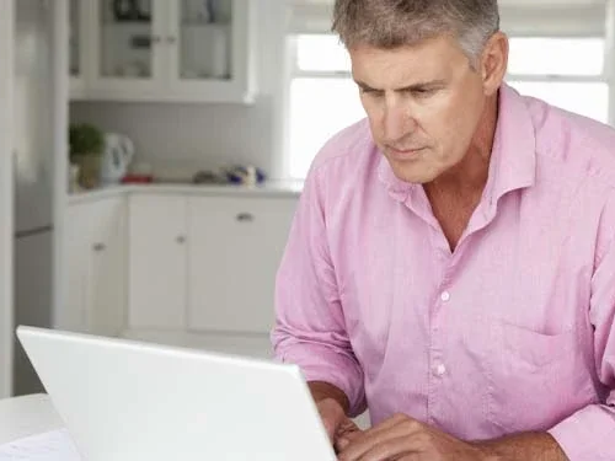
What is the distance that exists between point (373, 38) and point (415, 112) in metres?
0.10

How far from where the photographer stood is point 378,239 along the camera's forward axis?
6.09 ft

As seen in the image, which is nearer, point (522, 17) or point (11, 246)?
point (11, 246)

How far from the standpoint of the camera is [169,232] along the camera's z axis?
683 cm

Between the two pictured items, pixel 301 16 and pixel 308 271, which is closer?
pixel 308 271

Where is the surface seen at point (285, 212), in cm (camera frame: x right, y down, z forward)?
(-10, -9, 675)

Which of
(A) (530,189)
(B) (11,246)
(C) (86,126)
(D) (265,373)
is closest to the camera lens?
(D) (265,373)

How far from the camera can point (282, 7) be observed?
7.21 m

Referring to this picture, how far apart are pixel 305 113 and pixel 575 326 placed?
18.5 ft

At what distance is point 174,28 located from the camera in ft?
22.8

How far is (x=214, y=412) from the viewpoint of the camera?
130cm

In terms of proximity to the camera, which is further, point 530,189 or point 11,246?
point 11,246

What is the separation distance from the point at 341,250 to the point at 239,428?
2.03 ft

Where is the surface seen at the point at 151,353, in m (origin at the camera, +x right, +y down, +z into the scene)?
(-0.14, 0.11, 1.29)

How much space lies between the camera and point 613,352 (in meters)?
1.66

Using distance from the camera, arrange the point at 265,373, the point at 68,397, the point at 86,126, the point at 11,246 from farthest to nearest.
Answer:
the point at 86,126 → the point at 11,246 → the point at 68,397 → the point at 265,373

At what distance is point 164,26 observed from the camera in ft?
22.9

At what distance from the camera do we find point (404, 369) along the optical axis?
1841mm

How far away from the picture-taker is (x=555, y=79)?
7068 millimetres

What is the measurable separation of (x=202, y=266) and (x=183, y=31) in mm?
1174

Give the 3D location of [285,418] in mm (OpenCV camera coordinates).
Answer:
(-19, 164, 1239)

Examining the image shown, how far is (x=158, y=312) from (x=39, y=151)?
191 centimetres

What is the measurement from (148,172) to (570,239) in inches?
218
